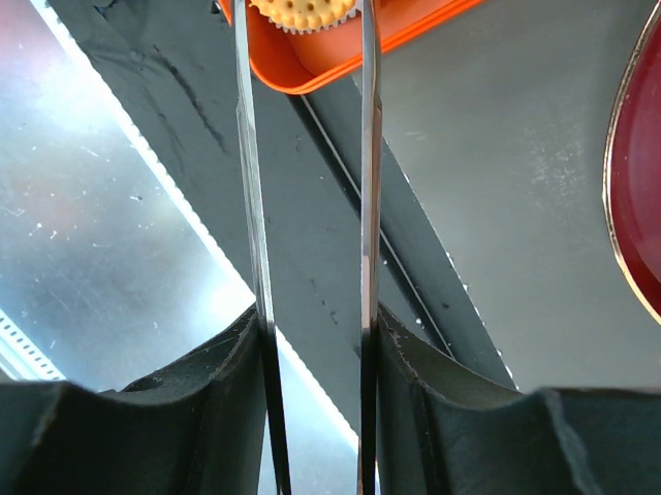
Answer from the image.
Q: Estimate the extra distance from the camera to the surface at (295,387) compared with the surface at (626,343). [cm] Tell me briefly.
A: Around 11.9 centimetres deeper.
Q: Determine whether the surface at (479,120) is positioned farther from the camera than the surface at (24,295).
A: No
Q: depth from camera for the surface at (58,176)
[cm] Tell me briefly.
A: 33.7 centimetres, roughly.
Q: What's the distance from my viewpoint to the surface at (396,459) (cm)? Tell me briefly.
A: Somewhere near 8.6 centimetres.
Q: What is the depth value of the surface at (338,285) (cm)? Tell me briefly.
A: About 30.0 centimetres from the camera.
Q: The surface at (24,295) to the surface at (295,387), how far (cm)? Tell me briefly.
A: Estimated: 32.3 centimetres.
